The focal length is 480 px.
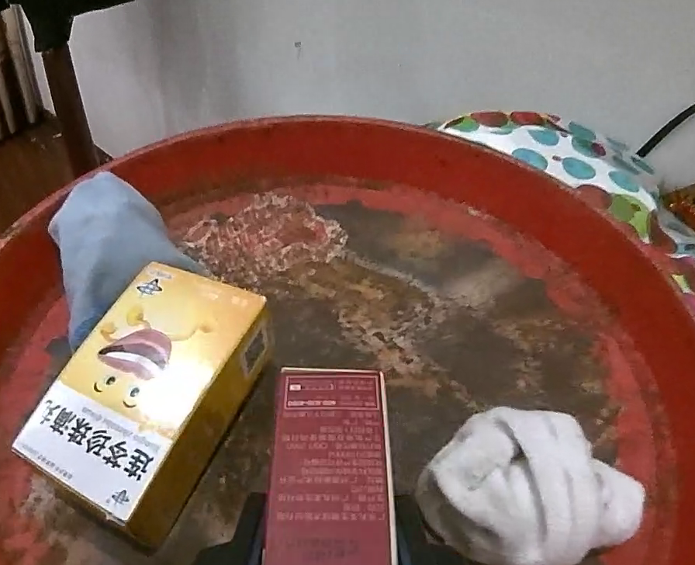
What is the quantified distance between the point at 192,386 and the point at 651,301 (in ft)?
0.663

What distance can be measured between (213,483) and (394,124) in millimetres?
221

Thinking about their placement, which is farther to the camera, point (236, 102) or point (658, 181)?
point (236, 102)

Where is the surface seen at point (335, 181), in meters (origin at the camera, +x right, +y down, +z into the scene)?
(-0.007, -0.062, 0.286)

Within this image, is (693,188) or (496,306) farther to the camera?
(693,188)

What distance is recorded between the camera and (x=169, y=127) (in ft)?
3.283

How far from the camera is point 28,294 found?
191 mm

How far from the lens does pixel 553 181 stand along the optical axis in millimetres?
243

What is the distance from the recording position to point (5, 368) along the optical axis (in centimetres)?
16.9

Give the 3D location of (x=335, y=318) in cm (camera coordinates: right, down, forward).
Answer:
(-0.5, 1.5, 20.4)

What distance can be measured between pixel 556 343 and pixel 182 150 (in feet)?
0.714

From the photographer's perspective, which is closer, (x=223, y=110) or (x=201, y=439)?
(x=201, y=439)

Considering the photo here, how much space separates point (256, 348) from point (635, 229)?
251 millimetres

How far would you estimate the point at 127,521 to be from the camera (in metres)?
0.103

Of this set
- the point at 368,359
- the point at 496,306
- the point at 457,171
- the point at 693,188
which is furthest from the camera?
the point at 693,188

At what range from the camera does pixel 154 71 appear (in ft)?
3.056

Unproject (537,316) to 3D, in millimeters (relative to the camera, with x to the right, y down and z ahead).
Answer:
(90, 13, 215)

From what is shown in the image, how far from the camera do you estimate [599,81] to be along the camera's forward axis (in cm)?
34.5

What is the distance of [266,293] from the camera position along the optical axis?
8.39 inches

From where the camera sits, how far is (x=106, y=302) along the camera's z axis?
16.4 centimetres

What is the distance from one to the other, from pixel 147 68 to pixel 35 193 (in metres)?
0.916

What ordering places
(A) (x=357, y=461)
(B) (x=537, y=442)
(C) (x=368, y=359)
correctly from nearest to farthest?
(A) (x=357, y=461) → (B) (x=537, y=442) → (C) (x=368, y=359)

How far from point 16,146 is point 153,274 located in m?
2.402
